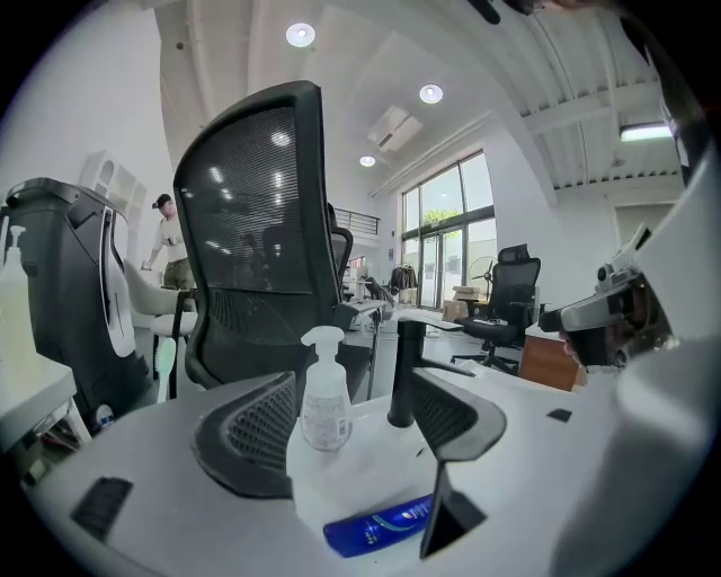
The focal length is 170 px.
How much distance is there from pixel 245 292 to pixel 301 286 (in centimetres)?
13.9

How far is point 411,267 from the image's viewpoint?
536.4cm

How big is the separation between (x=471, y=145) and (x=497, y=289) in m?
4.295

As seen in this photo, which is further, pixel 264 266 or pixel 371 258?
pixel 371 258

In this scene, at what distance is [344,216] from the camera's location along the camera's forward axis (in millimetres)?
6014

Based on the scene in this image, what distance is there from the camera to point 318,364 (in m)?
0.177

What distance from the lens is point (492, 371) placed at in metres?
0.369

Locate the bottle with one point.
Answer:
(379, 527)

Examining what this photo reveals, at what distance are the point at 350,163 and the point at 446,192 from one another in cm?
341.3

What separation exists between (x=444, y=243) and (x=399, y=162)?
3254mm

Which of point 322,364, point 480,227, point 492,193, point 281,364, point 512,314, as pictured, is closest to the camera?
point 322,364

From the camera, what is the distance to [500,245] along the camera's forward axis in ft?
9.223

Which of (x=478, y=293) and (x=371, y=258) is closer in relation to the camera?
(x=478, y=293)

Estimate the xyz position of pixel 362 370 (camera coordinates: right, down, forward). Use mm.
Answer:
(18, 234, 462)

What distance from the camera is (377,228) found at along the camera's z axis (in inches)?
265.92

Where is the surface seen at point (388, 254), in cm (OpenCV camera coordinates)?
(120.8, -131.6, 625.7)

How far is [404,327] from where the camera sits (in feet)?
0.740

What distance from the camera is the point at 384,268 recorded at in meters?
6.382
